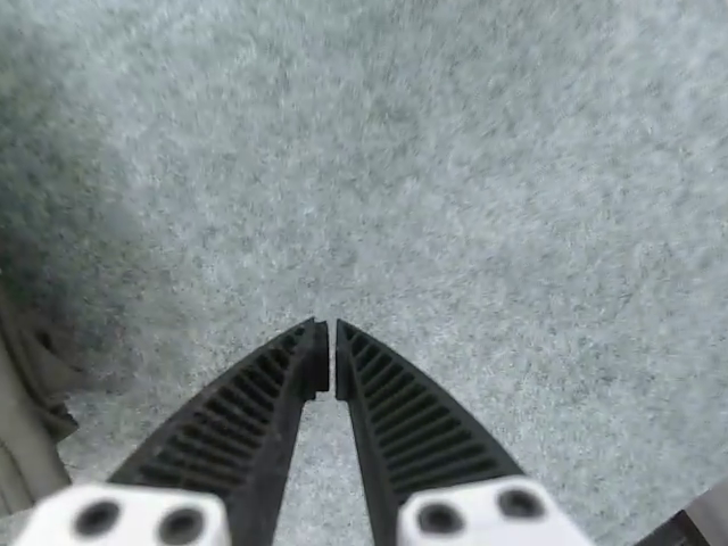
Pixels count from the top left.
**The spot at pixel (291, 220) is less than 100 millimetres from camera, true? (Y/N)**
N

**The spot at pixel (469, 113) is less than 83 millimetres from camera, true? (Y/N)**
N

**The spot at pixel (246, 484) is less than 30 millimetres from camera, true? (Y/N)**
N

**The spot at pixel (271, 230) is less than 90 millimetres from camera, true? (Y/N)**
N

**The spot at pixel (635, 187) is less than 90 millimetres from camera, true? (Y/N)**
N

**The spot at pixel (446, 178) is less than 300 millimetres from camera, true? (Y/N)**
Y

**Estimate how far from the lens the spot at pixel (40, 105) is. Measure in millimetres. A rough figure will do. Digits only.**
172

